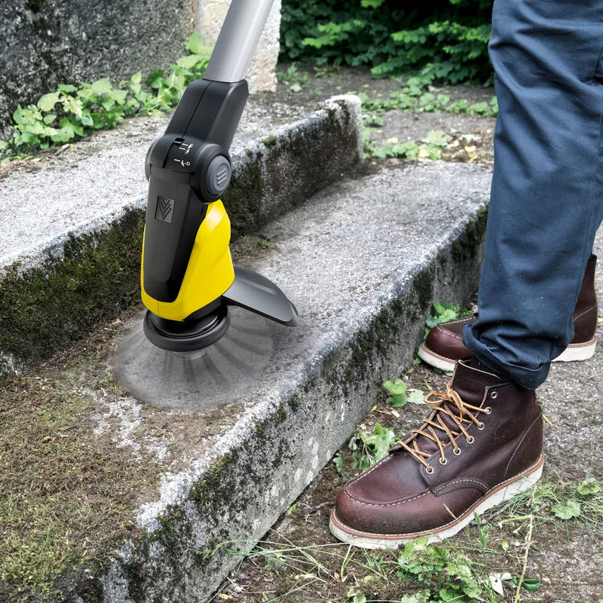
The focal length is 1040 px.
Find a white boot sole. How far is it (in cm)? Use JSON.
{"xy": [446, 530], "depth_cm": 132.7}
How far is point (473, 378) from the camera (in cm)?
134.6
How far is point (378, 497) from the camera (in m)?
1.32
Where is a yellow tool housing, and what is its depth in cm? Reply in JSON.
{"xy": [200, 269], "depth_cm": 124.0}
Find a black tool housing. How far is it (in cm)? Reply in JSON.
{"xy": [185, 179], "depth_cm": 120.3}
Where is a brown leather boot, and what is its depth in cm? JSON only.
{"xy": [448, 465], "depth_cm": 134.3}
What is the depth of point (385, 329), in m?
1.56
